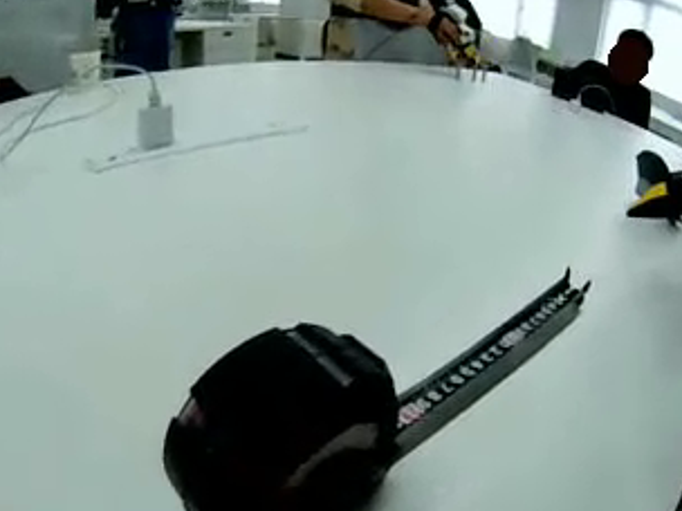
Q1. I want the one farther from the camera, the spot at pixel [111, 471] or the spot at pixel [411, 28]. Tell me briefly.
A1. The spot at pixel [411, 28] is farther.

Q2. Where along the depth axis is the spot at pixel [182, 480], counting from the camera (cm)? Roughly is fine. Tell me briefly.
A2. It's roughly 13 cm from the lens.

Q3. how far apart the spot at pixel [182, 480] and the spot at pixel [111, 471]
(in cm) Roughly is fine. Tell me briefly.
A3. 8 cm

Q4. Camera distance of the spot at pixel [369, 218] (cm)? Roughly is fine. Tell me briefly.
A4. 44 cm, roughly.

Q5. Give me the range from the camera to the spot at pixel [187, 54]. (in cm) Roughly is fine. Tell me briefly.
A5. Roughly 334 cm from the viewpoint.

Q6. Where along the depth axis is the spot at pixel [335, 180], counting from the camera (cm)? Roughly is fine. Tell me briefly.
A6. Around 51 cm.

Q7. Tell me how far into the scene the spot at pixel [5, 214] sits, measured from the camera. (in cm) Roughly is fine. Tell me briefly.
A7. I'd estimate 38 cm.

